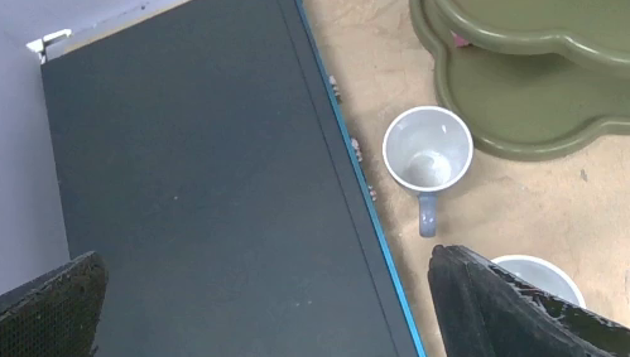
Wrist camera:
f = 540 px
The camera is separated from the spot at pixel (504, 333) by 0.100 m.
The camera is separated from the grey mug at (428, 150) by 0.457 m.
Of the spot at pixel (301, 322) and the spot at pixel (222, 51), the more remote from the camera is the spot at pixel (222, 51).
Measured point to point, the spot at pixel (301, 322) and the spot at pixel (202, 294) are 0.092 m apart.
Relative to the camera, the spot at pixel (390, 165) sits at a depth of 0.426 m.
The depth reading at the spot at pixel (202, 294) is 0.479 m.
